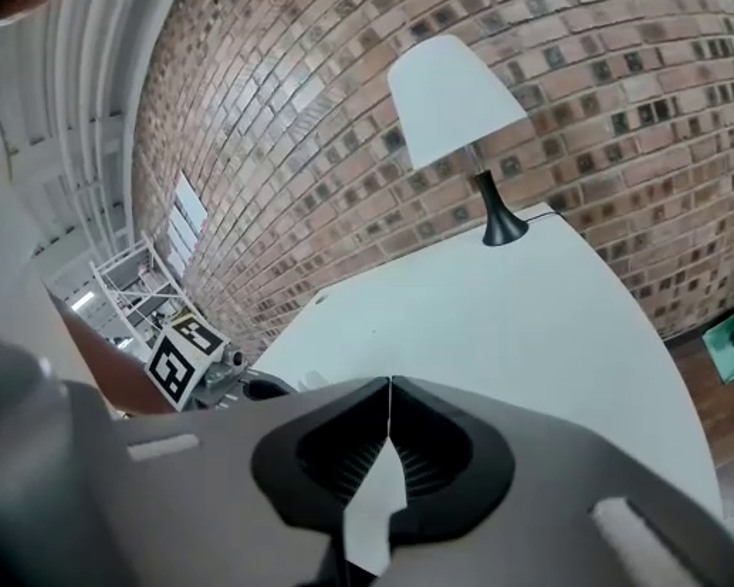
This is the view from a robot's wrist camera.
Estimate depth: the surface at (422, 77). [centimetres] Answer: 21.6 centimetres.
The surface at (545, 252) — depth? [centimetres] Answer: 25.9 centimetres.
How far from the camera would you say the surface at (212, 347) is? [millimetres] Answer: 216 millimetres.
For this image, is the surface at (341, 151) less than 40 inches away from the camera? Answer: Yes.
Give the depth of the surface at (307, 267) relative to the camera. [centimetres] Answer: 83.5 centimetres.
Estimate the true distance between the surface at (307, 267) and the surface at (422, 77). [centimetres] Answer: 72.4 centimetres.
